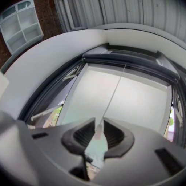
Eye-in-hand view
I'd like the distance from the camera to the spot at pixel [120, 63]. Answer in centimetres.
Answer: About 33.2 centimetres from the camera.
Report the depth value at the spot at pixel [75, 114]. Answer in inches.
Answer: It's 18.0 inches away.
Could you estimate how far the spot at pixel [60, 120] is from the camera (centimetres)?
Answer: Close to 48.5 centimetres.
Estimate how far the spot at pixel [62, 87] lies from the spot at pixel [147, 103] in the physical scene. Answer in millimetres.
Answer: ~686 millimetres
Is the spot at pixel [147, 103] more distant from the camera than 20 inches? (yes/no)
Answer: no
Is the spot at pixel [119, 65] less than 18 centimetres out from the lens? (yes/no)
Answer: no
